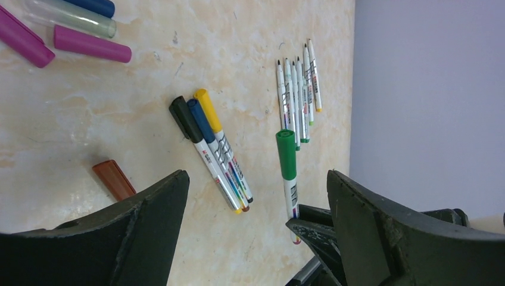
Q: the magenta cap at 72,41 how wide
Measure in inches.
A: Approx. 0.4 in.
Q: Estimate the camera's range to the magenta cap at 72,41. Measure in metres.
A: Approx. 0.139 m.
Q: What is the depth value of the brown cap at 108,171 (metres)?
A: Approx. 0.160 m.
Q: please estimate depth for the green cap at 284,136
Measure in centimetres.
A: Approx. 16.1 cm.
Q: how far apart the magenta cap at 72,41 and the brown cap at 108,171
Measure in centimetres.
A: Approx. 7.6 cm.
